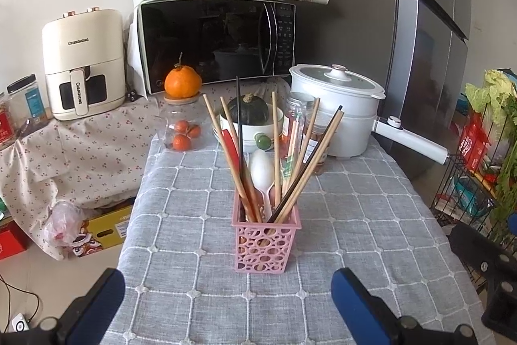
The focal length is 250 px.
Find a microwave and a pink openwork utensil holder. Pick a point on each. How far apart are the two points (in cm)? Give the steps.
Microwave: at (225, 35), depth ≈ 53.5 cm
Pink openwork utensil holder: at (263, 245), depth ≈ 28.7 cm
Difference across the image ≈ 48.4 cm
Depth difference = 53.5 - 28.7 = 24.8 cm
Total distance = √(difference across the image² + depth difference²) = √(48.4² + 24.8²) = 54.4 cm
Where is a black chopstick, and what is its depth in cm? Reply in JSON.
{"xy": [292, 186], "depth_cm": 28.6}
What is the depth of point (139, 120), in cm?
61.8
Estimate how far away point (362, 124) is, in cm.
46.1
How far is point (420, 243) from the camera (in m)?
0.336
